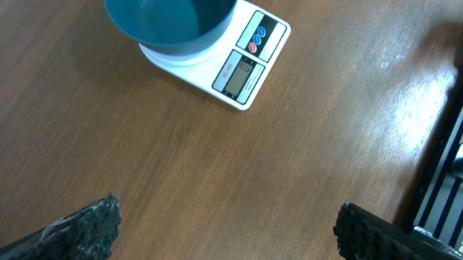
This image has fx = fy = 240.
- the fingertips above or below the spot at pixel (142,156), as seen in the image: below
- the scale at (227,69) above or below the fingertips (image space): above
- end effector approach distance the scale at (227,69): 0.275 metres
